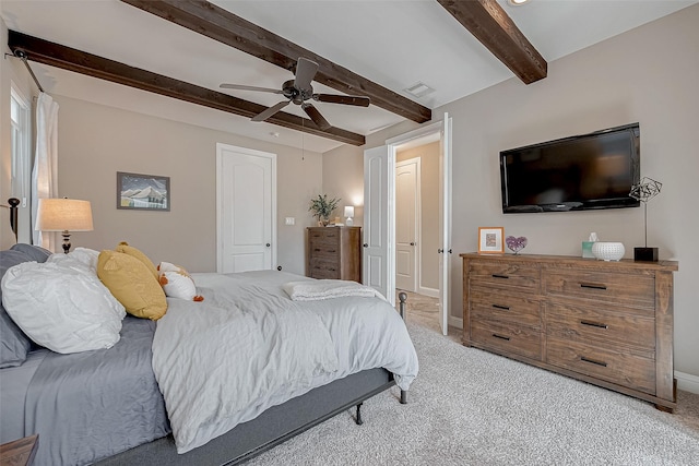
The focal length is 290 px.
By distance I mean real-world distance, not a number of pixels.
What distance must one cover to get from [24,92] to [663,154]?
5.45 meters

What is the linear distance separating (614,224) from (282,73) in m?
3.29

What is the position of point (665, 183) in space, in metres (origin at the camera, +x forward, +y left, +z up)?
(2.17, -2.35, 0.37)

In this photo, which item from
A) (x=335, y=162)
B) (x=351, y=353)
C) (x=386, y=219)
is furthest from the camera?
(x=335, y=162)

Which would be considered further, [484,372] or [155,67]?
[155,67]

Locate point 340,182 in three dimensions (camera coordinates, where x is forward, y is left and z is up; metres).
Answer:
(5.45, 0.17, 0.94)

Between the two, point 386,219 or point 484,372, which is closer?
point 484,372

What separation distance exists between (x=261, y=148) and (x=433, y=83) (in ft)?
9.92

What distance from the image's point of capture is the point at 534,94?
9.41 feet

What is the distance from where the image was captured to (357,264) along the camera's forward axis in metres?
4.85

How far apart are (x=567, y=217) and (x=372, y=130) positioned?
2.95 m

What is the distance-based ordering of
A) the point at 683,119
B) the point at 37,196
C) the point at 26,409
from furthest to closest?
the point at 37,196 > the point at 683,119 > the point at 26,409

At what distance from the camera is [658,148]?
7.24ft

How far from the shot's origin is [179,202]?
4.15m

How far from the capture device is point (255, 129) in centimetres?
449

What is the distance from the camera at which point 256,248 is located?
16.2ft

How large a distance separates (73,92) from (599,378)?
5.66 m

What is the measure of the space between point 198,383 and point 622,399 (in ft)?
8.64

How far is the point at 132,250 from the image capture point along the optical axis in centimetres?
202

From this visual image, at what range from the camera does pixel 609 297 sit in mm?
2068

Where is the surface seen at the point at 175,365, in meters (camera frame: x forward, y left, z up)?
(1.15, 0.68, -0.52)

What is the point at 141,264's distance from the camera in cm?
157

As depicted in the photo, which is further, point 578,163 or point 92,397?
point 578,163
